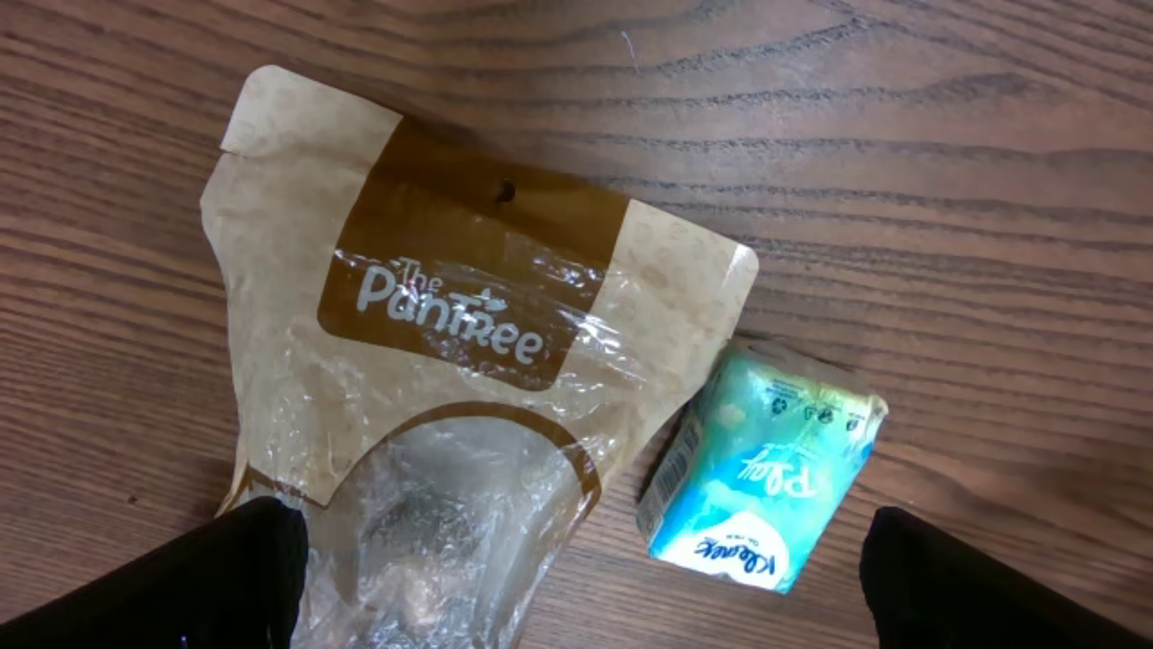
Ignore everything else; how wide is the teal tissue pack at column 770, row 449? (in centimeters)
5.4 centimeters
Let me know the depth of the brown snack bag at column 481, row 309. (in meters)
0.166 meters
